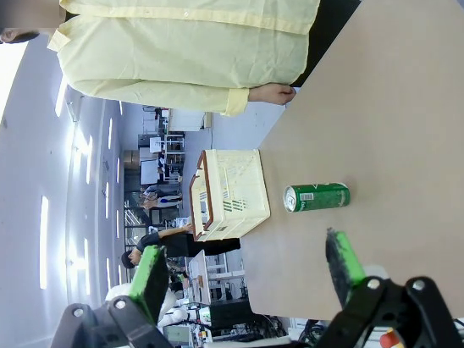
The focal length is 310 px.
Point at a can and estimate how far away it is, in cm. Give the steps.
Position in the image: (315, 197)
Edge pixels: (315, 184), (317, 209)
Size in the image = sqrt((317 - 315)^2 + (209 - 184)^2) = 25 px
Actual size ≈ 5.0 cm
Distance = focal length * actual size / size in the image = 310 * 5.0 / 25 = 62.0 cm
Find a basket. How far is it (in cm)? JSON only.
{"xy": [229, 191], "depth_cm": 98.5}
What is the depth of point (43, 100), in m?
3.27
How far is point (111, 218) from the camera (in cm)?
486.7
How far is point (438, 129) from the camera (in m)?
0.40
